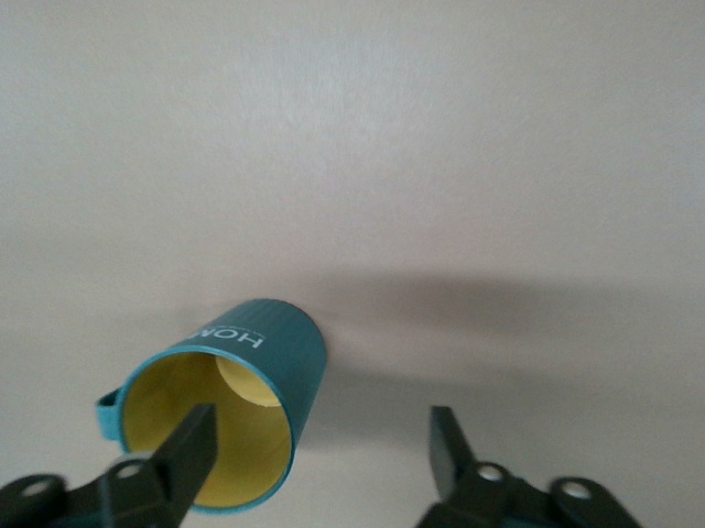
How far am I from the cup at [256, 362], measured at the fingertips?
Something like 4.2 cm.
